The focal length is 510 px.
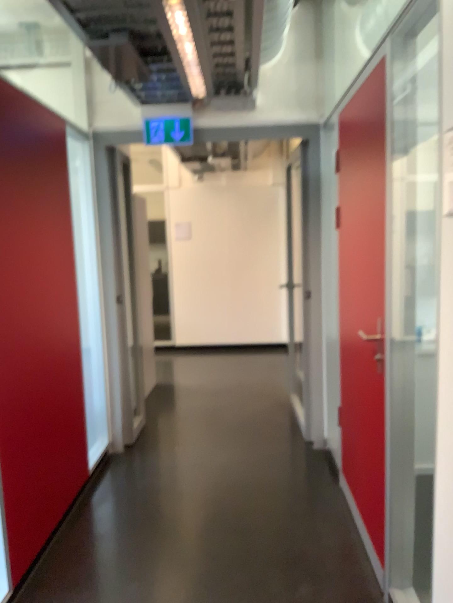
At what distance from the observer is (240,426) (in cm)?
397

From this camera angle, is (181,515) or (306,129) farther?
(306,129)

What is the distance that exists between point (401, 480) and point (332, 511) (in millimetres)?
860

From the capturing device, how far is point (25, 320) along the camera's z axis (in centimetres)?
225

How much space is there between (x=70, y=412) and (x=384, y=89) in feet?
7.21

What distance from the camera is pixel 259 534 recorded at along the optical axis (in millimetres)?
2500

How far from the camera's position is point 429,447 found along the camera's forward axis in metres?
1.89

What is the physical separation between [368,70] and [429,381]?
122cm

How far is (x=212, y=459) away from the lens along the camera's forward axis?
3379 mm

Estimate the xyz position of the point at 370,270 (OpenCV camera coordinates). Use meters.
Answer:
(0.60, -0.12, 2.13)

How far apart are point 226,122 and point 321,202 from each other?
81 cm

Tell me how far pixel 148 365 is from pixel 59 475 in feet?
6.97

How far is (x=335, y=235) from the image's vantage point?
291 centimetres

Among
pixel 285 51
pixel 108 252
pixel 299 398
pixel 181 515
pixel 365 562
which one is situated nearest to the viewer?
pixel 365 562

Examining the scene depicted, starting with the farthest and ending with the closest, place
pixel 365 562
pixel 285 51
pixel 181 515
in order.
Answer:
pixel 285 51, pixel 181 515, pixel 365 562

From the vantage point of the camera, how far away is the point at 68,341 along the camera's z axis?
2803mm

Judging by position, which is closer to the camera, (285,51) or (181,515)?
(181,515)

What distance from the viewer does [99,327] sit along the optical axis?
3.48 m

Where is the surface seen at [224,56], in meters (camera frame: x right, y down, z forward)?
(-0.02, -1.12, 2.35)

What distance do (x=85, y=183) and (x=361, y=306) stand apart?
76.7 inches

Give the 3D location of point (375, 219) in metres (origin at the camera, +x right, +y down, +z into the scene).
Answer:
(0.58, -0.32, 2.01)

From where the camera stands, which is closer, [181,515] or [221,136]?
[181,515]

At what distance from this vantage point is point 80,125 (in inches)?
129
